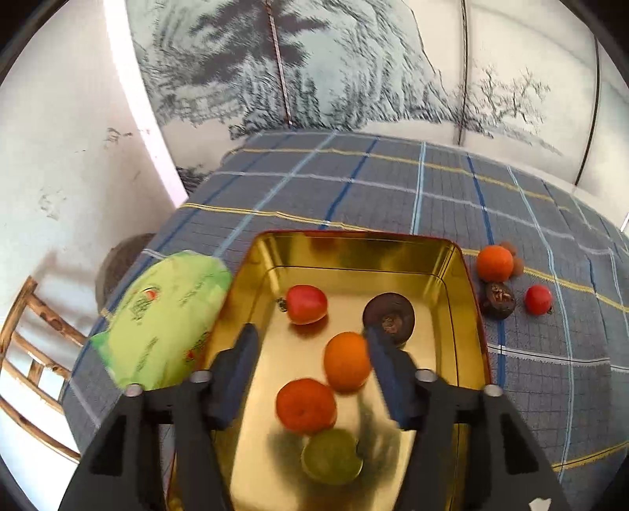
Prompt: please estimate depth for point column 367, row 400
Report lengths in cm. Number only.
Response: 15.2

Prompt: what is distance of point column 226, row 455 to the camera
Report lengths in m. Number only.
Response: 0.127

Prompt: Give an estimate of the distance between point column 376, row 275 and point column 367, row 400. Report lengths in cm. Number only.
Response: 11.5

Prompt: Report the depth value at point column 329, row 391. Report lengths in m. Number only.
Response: 0.136

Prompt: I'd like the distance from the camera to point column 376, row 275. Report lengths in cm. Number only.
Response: 22.4

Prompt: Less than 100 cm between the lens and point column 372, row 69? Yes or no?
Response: yes

